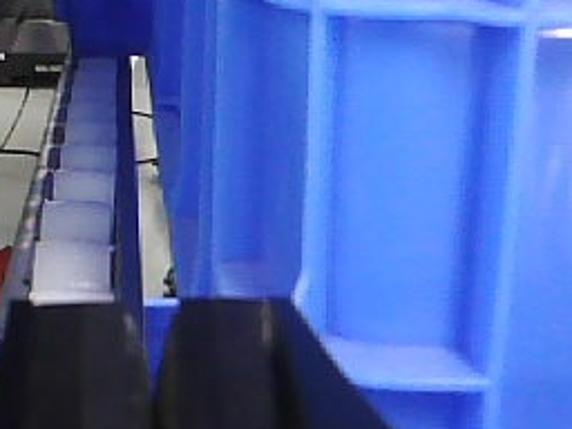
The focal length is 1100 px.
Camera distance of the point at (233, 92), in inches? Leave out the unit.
8.7
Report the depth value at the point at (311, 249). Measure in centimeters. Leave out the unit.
19.1
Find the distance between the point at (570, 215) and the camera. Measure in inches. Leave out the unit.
7.6
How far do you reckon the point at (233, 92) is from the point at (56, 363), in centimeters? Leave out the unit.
13.2
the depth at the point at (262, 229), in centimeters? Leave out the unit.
21.7
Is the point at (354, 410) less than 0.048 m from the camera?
nope
